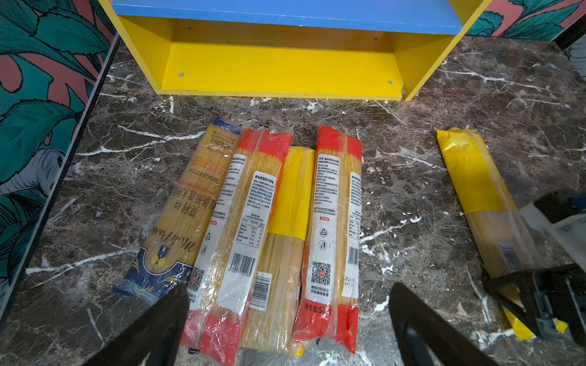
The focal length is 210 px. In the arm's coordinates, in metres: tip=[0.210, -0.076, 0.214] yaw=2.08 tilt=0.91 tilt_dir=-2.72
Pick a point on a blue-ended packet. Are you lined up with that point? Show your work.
Blue-ended packet: pixel (187, 206)
Where the gripper would land if lowered vertically: (273, 285)
Gap right in the picture ~ -0.117 m
Gap up in the picture ~ 0.092 m
Picture right, in the arm's axes = (cos(yaw), sin(yaw)) = (cos(2.08), sin(2.08)) = (-0.487, 0.873)
Picture up, in the arm's axes = (-sin(yaw), cos(yaw)) = (-0.873, -0.487)
Move = gap right * picture right + gap up * picture up = -0.117 * (-0.487, 0.873) + 0.092 * (-0.873, -0.487) = (-0.023, -0.147) m
Target = tip + move = (0.210, -0.076) + (-0.023, -0.147) = (0.187, -0.223) m
Distance to move = sqrt((-0.023)**2 + (-0.147)**2) = 0.149 m
Lined up (within 0.02 m)? 0.149 >= 0.02, so no
